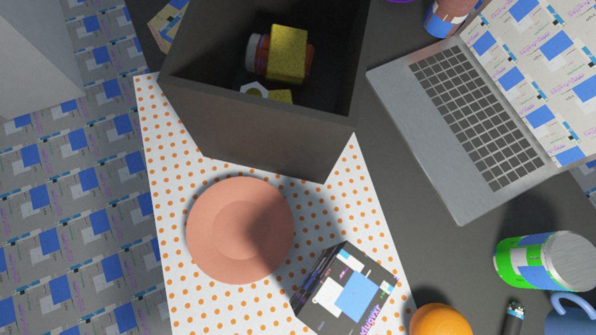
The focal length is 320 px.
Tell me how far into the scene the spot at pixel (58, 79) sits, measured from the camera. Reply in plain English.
About 47.8 inches from the camera.
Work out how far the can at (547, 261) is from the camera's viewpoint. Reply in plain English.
Depth: 15.8 inches.
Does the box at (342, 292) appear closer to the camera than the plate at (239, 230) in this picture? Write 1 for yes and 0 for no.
1
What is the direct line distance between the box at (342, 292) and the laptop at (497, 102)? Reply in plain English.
approx 18.6 inches
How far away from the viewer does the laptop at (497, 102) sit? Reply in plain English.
I'd say 22.9 inches.
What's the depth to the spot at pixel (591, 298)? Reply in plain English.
Estimated at 19.6 inches.
